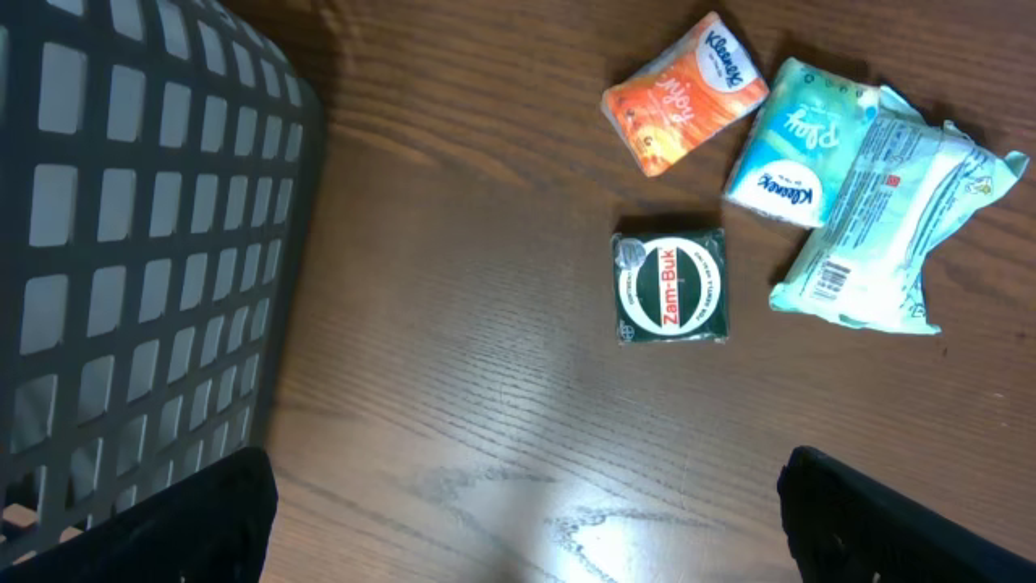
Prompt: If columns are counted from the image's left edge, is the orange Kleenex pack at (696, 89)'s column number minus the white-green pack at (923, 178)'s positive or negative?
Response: negative

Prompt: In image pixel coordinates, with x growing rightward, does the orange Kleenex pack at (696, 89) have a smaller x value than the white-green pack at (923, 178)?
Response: yes

